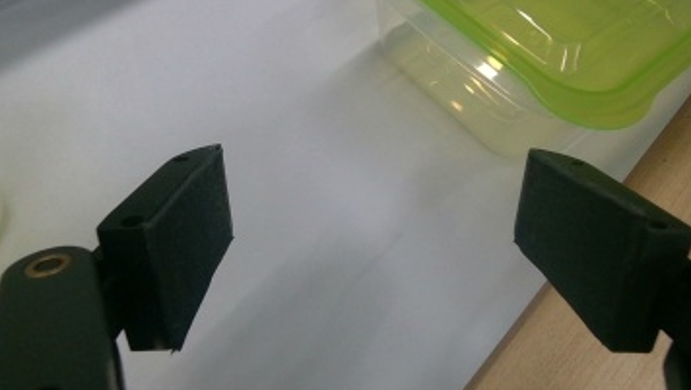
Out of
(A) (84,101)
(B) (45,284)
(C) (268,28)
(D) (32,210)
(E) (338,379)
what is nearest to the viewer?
(B) (45,284)

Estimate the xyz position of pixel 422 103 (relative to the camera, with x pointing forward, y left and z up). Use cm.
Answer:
(17.2, -3.1, 3.7)

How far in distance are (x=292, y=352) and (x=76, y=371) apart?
0.081m

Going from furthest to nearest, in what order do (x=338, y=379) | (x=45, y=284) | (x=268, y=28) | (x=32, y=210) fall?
(x=268, y=28) > (x=32, y=210) > (x=338, y=379) > (x=45, y=284)

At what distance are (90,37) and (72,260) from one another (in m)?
0.151

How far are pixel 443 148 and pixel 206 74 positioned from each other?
0.333 ft

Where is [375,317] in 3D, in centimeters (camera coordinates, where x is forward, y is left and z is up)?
(13.2, -0.9, -3.8)

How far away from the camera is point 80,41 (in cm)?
18.0

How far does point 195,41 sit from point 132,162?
63 millimetres

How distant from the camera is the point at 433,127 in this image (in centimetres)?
16.7

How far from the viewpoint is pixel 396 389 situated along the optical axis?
0.123 m

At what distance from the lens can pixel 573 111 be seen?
0.357 ft

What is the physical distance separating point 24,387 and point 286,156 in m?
0.115

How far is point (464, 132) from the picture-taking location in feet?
0.545

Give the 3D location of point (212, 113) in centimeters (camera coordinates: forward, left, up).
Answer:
(16.5, 5.2, 3.2)

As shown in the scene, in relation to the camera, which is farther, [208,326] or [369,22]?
[369,22]

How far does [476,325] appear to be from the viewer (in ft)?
0.434

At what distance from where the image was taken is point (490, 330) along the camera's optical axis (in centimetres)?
13.2

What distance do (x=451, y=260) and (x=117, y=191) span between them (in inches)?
4.66

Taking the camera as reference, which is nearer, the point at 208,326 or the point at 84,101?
the point at 208,326

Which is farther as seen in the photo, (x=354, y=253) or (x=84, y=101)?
(x=84, y=101)

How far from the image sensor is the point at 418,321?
132mm

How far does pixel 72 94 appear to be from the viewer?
0.167 m
